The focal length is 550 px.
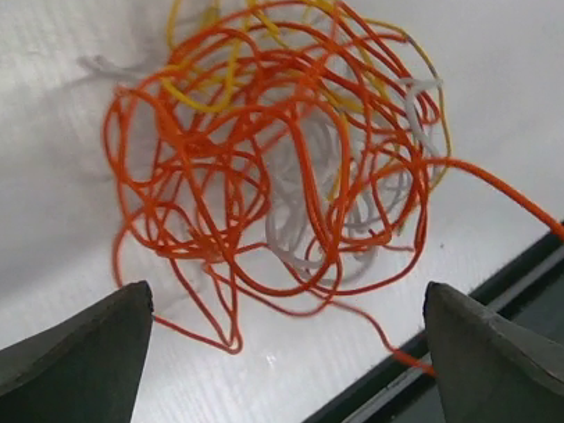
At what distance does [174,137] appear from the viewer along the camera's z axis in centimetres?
17.9

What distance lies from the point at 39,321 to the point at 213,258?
6.3cm

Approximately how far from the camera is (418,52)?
0.254 metres

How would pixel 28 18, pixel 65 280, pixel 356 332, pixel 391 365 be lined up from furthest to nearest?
pixel 391 365, pixel 356 332, pixel 65 280, pixel 28 18

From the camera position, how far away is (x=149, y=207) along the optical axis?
0.629ft

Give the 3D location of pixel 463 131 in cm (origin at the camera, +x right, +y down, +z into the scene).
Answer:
(9.5, -4.2, 28.5)

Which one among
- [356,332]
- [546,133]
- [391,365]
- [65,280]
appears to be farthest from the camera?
[546,133]

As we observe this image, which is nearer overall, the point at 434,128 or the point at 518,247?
the point at 434,128

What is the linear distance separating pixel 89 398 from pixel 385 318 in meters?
0.197

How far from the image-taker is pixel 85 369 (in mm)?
104

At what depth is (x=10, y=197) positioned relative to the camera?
0.167 meters

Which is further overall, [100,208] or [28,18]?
[100,208]

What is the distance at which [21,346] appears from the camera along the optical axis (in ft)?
0.322

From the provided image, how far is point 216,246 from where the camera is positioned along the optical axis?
0.652 feet

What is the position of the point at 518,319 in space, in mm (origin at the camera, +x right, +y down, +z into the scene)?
(155, 71, 350)

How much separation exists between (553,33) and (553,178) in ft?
0.292

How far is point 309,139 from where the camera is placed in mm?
228

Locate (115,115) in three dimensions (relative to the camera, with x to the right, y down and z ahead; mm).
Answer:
(-54, -31, 180)

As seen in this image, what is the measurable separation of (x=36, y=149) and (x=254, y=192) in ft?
0.256

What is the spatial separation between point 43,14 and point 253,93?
69 mm

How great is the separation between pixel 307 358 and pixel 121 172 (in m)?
0.127

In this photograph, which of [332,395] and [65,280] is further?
[332,395]

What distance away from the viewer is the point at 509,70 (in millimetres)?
296
